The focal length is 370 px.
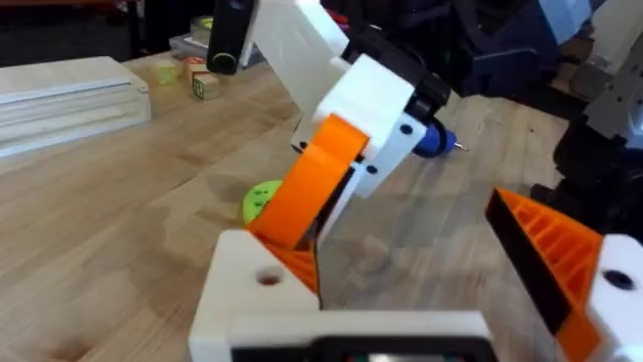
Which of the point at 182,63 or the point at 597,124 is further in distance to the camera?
the point at 182,63

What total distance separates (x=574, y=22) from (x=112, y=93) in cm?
49.6

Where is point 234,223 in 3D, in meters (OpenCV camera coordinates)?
(-0.089, 0.041, 0.385)

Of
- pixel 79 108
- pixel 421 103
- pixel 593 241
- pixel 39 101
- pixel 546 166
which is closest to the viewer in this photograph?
pixel 593 241

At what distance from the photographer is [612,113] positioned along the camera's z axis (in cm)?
36.0

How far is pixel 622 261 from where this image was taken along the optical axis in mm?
116

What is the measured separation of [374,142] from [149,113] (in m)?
0.444

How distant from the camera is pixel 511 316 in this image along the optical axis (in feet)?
1.174

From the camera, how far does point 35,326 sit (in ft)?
0.874

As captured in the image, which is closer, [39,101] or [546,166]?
[39,101]

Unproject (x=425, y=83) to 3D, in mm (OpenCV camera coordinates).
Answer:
(57, -54, 195)

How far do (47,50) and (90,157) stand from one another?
2.902 m

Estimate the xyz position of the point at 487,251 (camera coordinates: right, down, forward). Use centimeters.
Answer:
(19.7, 7.8, 42.6)

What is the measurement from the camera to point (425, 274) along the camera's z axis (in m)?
0.380

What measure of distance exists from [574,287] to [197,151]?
1.433 feet

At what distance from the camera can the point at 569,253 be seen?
12.5 centimetres

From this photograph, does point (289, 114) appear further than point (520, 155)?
No

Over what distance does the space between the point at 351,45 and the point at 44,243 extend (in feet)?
1.030

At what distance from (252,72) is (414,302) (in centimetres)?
53.8

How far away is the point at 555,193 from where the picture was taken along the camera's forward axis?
1.489ft

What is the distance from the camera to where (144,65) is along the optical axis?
0.644 m

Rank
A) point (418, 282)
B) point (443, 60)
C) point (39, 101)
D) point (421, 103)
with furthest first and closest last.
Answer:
point (39, 101), point (418, 282), point (443, 60), point (421, 103)

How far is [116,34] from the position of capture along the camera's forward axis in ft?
10.101
